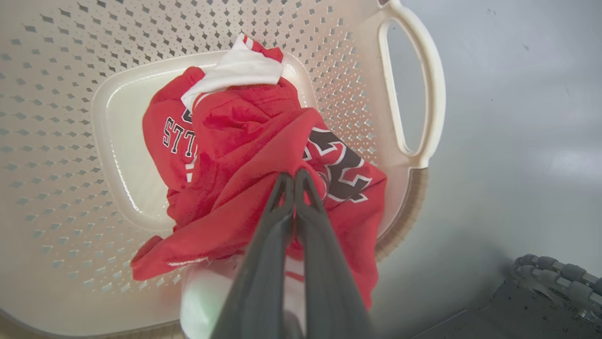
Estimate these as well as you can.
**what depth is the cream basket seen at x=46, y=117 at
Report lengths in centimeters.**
18.1 cm

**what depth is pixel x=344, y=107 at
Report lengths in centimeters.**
25.3 cm

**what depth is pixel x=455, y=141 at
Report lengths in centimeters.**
35.0 cm

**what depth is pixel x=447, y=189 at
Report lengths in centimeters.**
35.3 cm

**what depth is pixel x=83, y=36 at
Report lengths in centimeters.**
18.2 cm

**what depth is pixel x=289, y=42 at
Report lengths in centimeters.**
25.3 cm

